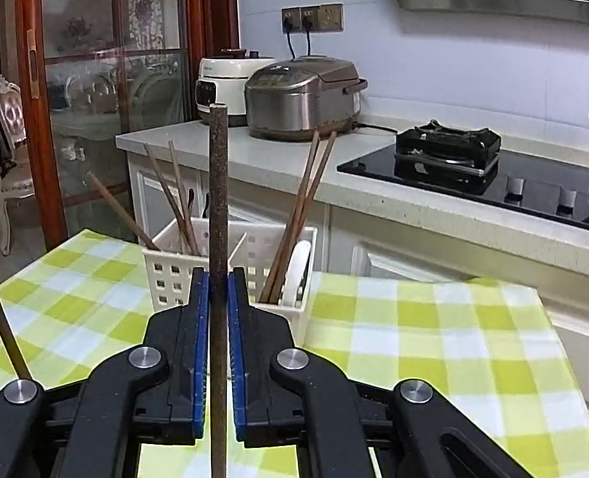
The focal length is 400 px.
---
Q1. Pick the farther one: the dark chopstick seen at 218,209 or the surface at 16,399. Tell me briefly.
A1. The dark chopstick seen at 218,209.

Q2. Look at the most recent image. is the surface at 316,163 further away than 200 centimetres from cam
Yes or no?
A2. No.

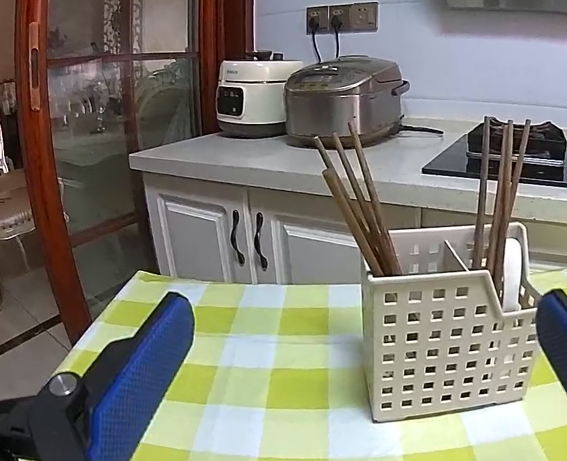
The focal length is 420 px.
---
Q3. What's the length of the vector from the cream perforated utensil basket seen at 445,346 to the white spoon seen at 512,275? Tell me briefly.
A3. approx 9 centimetres

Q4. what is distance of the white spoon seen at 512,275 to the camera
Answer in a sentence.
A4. It's about 31 centimetres away.

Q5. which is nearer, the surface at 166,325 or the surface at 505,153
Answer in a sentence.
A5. It's the surface at 166,325.

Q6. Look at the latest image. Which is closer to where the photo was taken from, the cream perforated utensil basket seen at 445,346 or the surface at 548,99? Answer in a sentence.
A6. The cream perforated utensil basket seen at 445,346 is the nearer one.

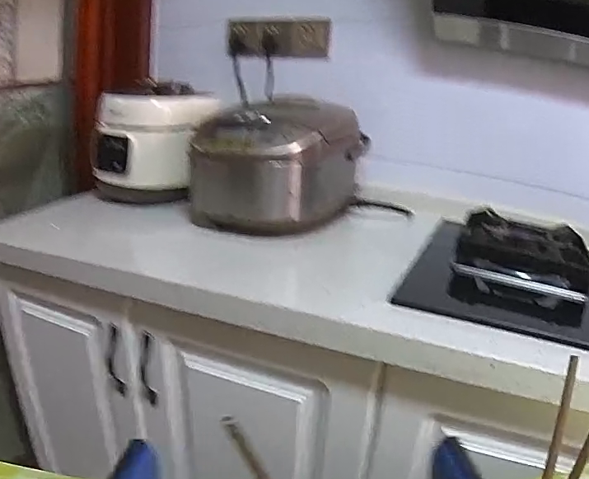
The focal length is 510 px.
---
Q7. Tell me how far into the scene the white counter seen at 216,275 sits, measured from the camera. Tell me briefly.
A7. Depth: 67 centimetres.

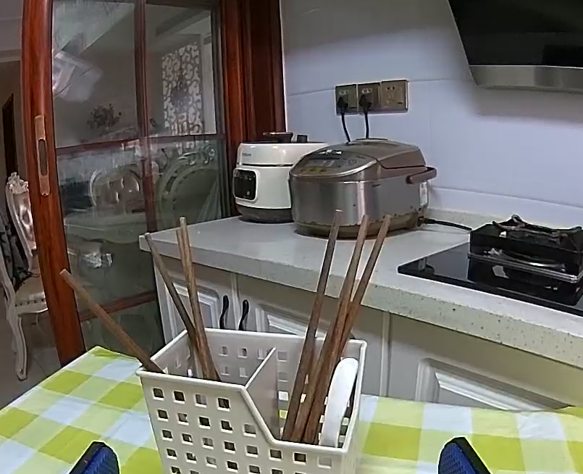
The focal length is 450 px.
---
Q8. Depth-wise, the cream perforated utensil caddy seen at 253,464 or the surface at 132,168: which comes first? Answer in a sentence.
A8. The cream perforated utensil caddy seen at 253,464 is the nearer one.

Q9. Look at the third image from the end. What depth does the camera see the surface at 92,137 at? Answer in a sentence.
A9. It's roughly 113 centimetres from the lens.

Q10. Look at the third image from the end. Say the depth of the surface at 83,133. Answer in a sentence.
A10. That's 109 centimetres.

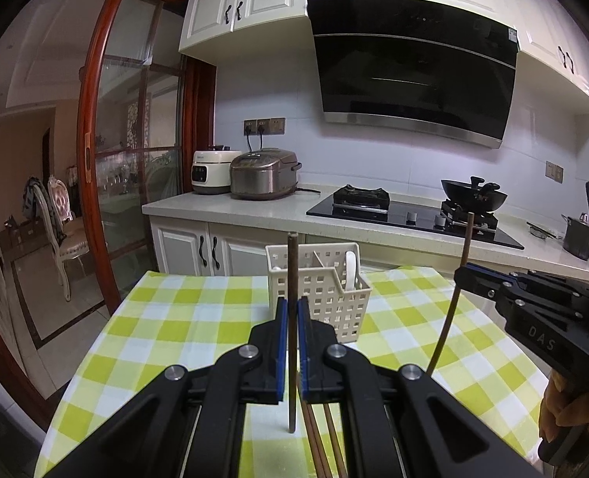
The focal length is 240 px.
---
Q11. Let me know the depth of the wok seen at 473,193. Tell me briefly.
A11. Somewhere near 67 centimetres.

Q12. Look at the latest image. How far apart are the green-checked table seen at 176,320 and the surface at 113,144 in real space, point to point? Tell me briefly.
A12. roughly 100 centimetres

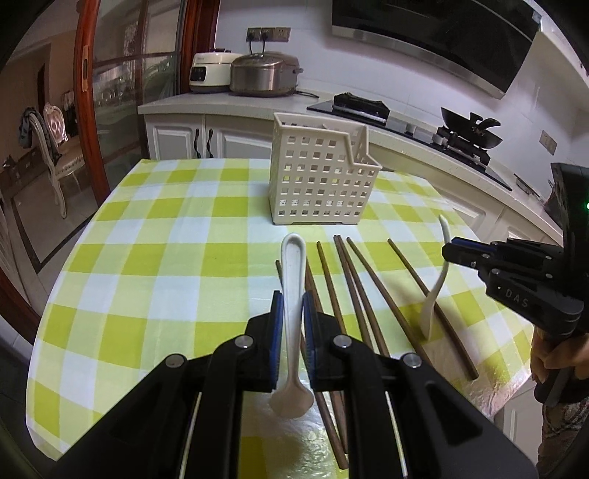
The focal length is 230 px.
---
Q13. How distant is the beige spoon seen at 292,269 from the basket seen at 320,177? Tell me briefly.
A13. About 19 centimetres apart.

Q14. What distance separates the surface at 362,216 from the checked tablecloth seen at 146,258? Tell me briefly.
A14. About 35 centimetres.

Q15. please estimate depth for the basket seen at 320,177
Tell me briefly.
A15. Maybe 29 centimetres.

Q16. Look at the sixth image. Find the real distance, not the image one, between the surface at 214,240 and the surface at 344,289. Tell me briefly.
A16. Somewhere around 18 centimetres.

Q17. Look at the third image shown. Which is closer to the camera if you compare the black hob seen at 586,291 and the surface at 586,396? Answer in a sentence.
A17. That's the surface at 586,396.

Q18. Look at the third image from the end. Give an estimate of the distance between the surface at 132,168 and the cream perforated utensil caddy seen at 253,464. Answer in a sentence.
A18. My estimate is 121 centimetres.

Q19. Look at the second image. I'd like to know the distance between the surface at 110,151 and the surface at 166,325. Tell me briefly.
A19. roughly 123 centimetres

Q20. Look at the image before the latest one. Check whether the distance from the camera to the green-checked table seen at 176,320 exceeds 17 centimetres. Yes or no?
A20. Yes.

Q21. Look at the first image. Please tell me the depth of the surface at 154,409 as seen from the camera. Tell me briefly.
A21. About 7 centimetres from the camera.

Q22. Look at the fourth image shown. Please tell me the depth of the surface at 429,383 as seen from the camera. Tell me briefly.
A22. Close to 63 centimetres.

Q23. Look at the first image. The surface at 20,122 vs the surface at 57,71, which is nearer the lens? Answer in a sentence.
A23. The surface at 57,71 is nearer.

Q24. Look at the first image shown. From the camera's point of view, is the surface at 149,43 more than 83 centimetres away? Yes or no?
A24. Yes.

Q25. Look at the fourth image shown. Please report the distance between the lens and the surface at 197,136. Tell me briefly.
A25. 151 centimetres, roughly.

